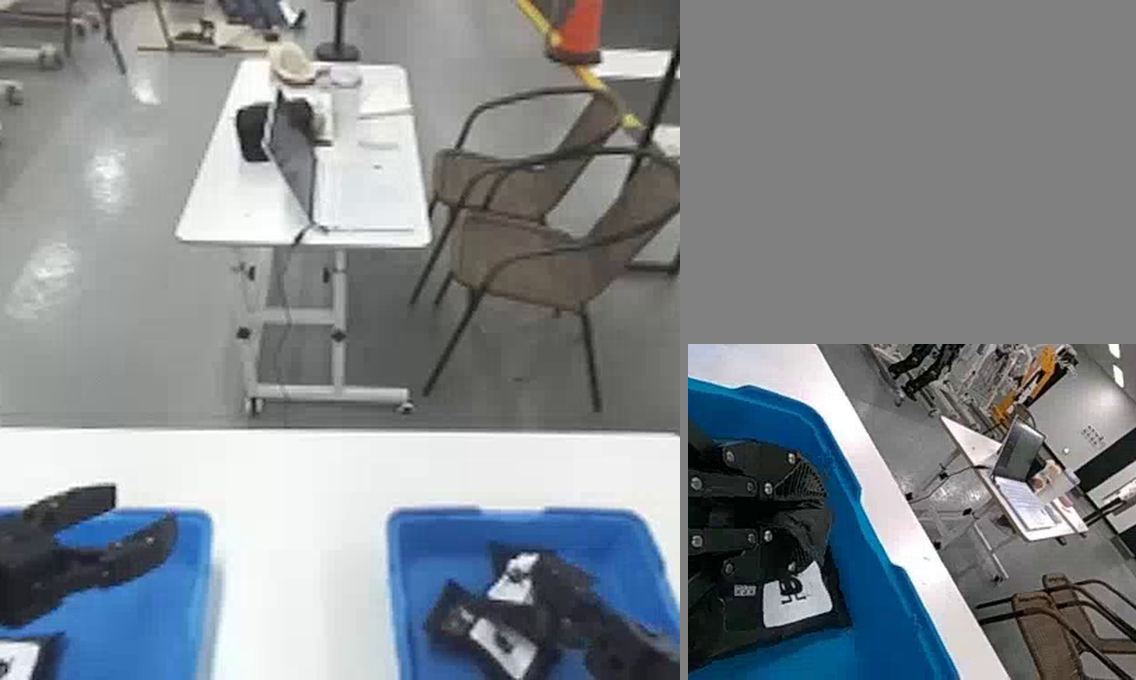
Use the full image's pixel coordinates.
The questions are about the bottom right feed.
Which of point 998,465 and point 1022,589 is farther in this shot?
point 1022,589

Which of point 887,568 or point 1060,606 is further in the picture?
point 1060,606

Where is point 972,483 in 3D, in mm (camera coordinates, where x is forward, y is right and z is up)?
(3277, 661, 311)

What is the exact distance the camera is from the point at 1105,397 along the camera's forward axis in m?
7.465

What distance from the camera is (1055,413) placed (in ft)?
26.622

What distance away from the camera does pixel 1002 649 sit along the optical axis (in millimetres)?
1742

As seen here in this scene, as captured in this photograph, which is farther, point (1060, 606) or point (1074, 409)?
point (1074, 409)

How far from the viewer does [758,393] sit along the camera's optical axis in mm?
291

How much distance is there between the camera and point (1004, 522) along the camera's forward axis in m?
1.473

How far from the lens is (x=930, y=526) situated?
2066 mm

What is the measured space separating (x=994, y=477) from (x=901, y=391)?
2424 millimetres

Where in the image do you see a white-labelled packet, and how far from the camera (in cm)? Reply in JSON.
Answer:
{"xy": [797, 599], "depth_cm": 24.4}

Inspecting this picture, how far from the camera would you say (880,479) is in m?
0.495

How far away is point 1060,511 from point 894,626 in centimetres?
154.2

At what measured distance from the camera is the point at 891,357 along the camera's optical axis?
351.6cm

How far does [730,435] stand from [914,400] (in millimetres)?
3495

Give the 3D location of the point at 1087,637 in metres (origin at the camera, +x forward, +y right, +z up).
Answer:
(1.574, 0.935, -0.669)

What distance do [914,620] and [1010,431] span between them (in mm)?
976
